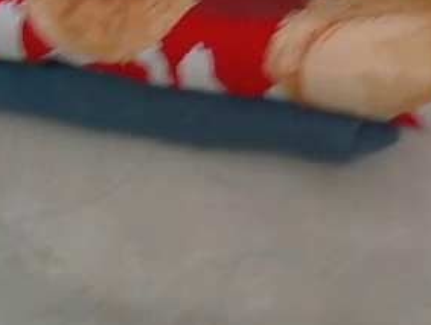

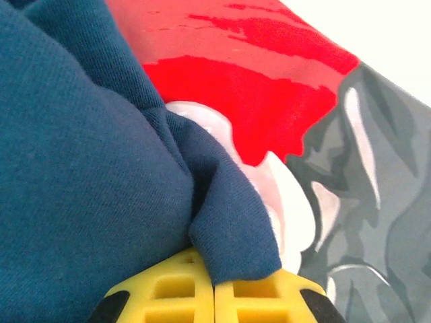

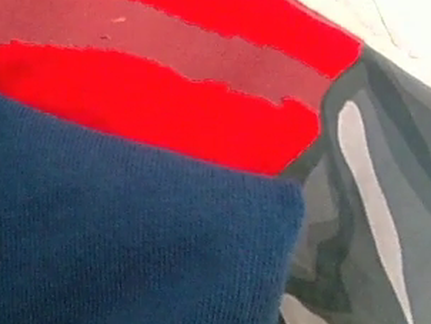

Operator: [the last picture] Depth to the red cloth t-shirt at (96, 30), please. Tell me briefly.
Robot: 10.5 cm from the camera.
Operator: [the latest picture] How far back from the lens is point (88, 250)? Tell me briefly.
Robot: That's 8.5 cm.
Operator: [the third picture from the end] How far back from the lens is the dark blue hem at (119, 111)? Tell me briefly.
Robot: About 20.5 cm.
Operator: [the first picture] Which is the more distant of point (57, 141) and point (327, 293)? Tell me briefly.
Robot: Point (57, 141) sits farther back.
